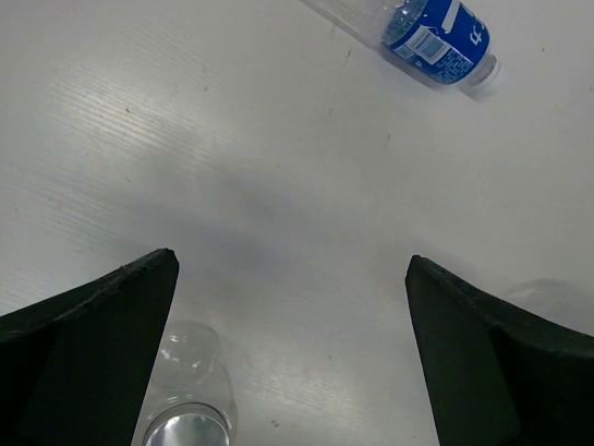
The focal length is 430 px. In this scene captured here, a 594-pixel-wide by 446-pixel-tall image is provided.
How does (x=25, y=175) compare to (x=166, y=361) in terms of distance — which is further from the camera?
(x=166, y=361)

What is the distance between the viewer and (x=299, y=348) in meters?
0.414

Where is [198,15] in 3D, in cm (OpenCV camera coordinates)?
(-8.0, -16.8, 34.3)

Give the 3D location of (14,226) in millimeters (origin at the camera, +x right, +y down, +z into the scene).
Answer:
(-217, 2, 331)

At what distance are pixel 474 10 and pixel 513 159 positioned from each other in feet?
0.517

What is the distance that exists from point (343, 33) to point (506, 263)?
0.983 ft

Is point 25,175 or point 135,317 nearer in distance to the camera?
point 135,317

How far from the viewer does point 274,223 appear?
387mm

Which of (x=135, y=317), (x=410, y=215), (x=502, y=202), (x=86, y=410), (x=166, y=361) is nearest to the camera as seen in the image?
(x=86, y=410)

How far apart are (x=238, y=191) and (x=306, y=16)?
163 mm

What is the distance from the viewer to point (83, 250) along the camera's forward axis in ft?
1.138

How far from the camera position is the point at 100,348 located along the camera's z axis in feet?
0.326

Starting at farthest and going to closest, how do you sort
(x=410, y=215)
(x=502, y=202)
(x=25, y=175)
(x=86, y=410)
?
1. (x=502, y=202)
2. (x=410, y=215)
3. (x=25, y=175)
4. (x=86, y=410)

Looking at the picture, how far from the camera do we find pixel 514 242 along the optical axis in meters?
0.466

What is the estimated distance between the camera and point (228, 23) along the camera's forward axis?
350 mm

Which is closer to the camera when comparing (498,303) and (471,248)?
(498,303)

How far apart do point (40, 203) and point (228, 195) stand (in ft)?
0.475

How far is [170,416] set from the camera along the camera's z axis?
261 mm

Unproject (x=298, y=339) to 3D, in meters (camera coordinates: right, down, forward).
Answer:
(0.001, 0.111, 0.412)

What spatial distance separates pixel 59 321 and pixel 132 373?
39 millimetres

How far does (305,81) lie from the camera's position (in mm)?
375

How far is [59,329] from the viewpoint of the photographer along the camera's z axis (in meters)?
0.083

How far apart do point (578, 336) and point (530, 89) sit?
17.44 inches
